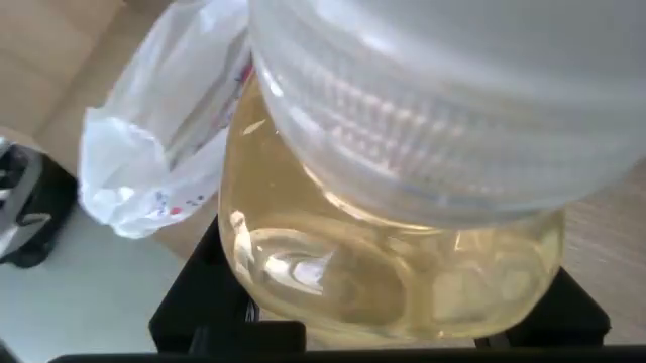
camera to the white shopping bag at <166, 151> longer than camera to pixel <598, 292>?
yes
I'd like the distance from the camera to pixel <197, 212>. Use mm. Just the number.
430
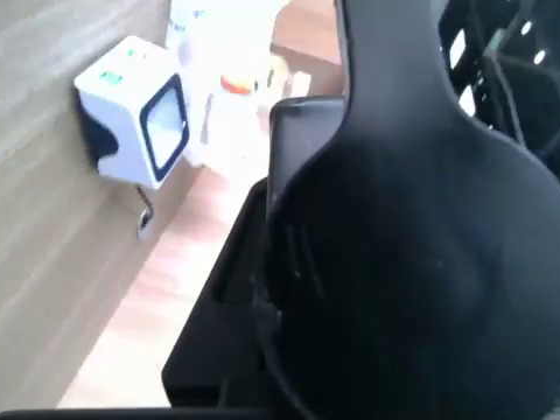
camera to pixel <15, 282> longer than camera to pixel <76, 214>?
no
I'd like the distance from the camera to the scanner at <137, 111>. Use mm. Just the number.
344
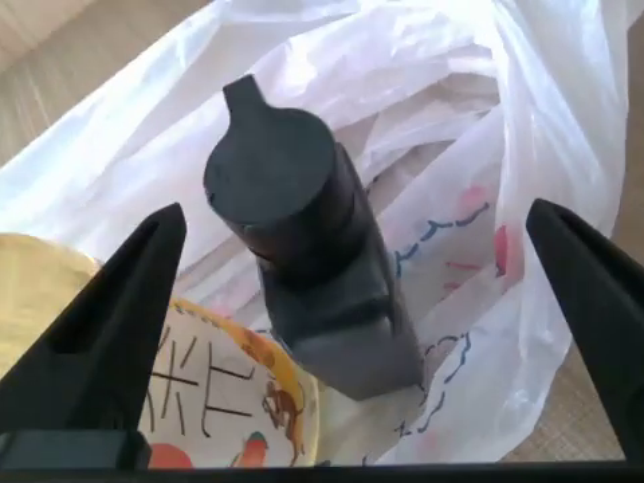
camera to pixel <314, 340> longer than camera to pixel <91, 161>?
no
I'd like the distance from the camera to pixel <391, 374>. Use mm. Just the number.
175
